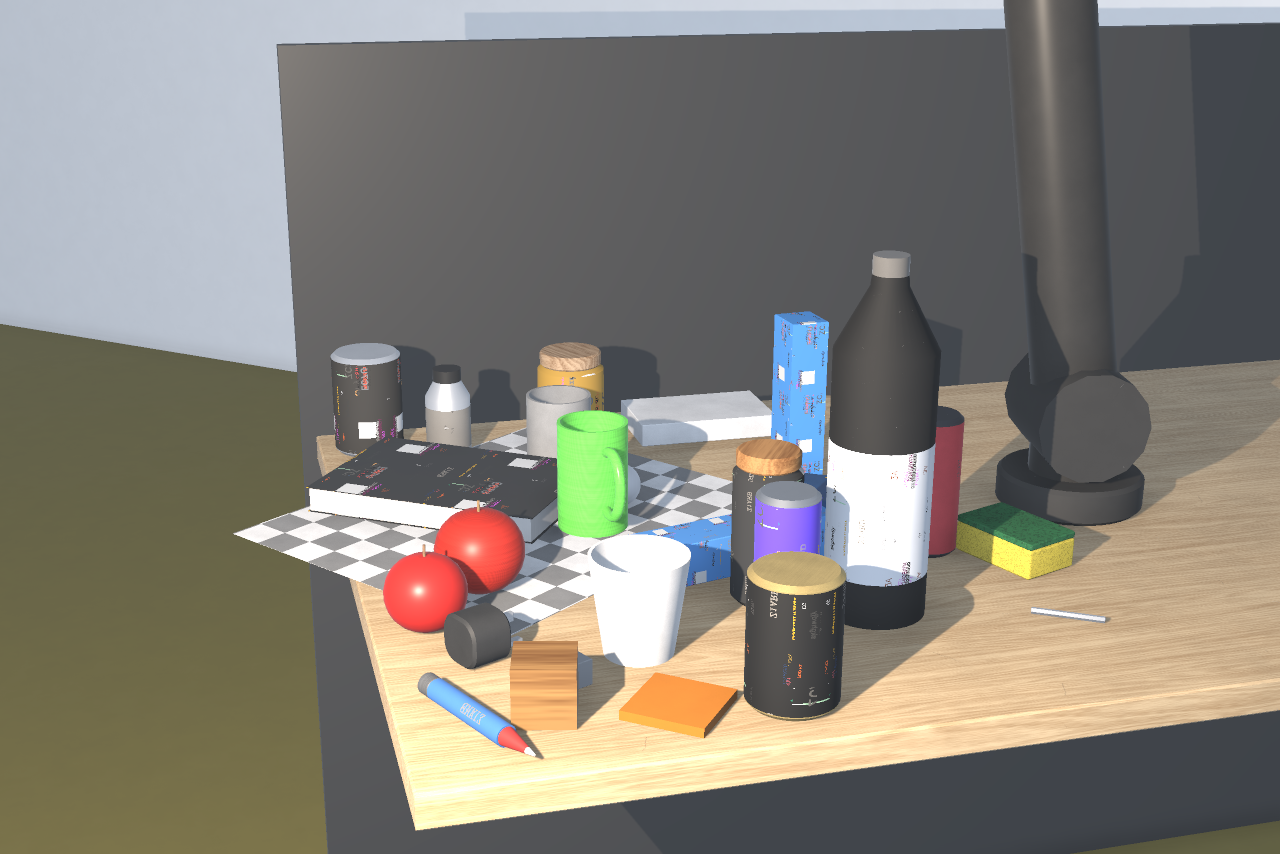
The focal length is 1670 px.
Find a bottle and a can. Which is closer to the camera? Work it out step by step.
Bottle: pixel (883, 450), depth ≈ 135.1 cm
Can: pixel (794, 635), depth ≈ 122.4 cm
Compare the depths: 122.4 < 135.1
Answer: can
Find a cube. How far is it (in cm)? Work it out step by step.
Pixel: (544, 685)
Edge pixels: (544, 641), (544, 729)
Apparent size = 729 - 641 = 88 px
True size ≈ 6.5 cm
Distance = focal length × true size / apparent size = 1670 × 6.5 / 88 = 123.4 cm
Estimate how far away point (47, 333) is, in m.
5.198
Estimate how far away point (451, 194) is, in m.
1.930
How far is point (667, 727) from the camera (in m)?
1.236
